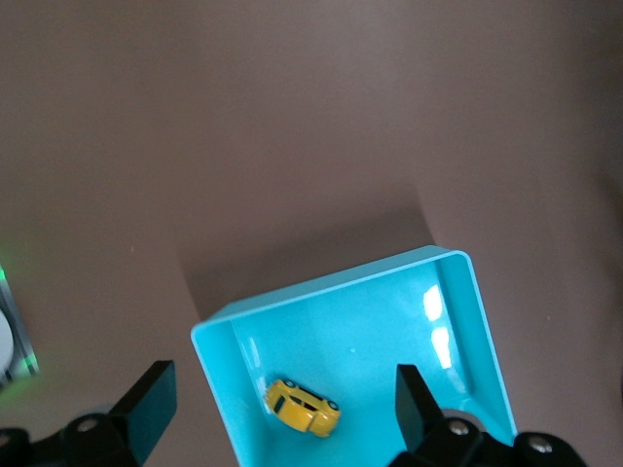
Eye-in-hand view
Operator: What distance is there between the yellow beetle car at x=302, y=409 and the turquoise bin at x=334, y=333? Measure in cm.
Robot: 10.7 cm
Operator: Confirm or deny: the yellow beetle car at x=302, y=409 is wider than 2 cm.
Robot: yes
Operator: How long do you think the yellow beetle car at x=302, y=409 is? Measure in cm.
Robot: 10.2 cm
